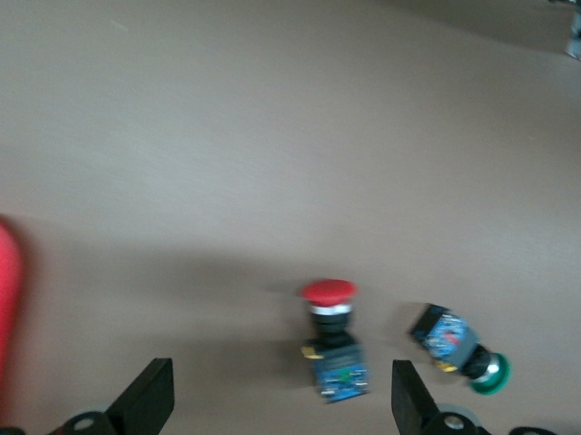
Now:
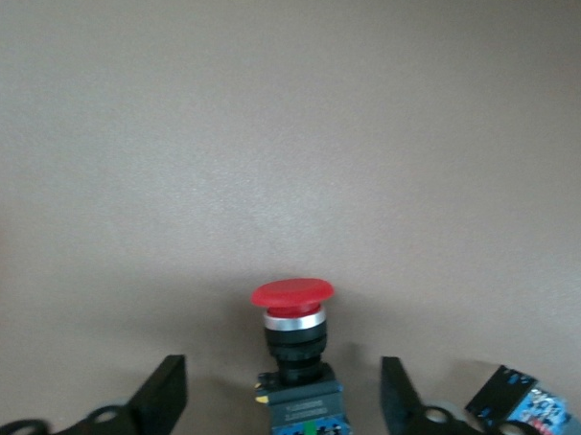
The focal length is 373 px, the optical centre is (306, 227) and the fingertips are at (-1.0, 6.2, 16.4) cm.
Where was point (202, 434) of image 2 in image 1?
[260, 375]
